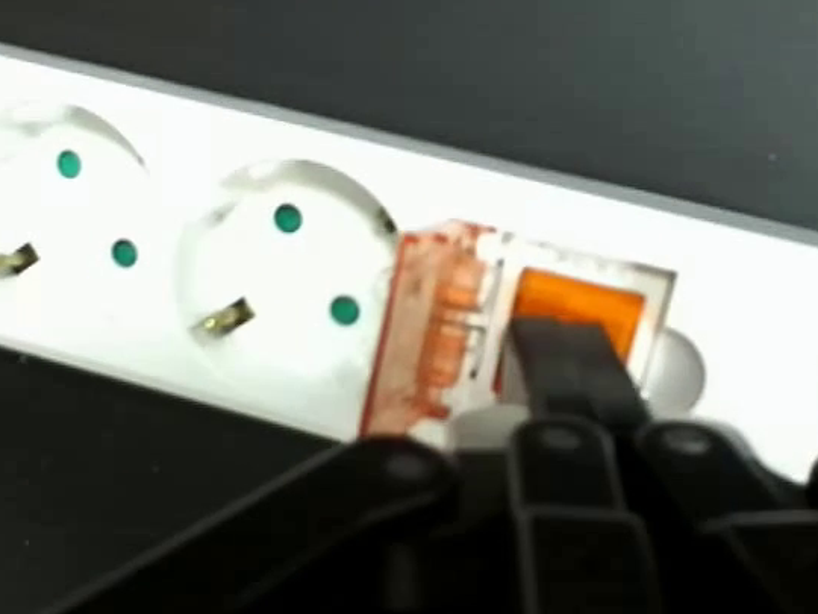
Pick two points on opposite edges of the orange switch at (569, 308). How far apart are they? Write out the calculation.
True size ≈ 2.0 cm
Opposite edges: (515, 291), (636, 329)
Size in pixels = sqrt((636 - 515)^2 + (329 - 291)^2) = 127 px
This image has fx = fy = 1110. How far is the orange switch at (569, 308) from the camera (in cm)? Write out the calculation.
Distance from the camera = focal length * true size / size in pixels = 1110 * 2.0 / 127 = 17.5 cm
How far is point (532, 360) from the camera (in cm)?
15.3
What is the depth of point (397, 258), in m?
0.178
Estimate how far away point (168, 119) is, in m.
0.185
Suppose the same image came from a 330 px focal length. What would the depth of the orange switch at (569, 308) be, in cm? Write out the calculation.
Distance from the camera = focal length * true size / size in pixels = 330 * 2.0 / 127 = 5.2 cm
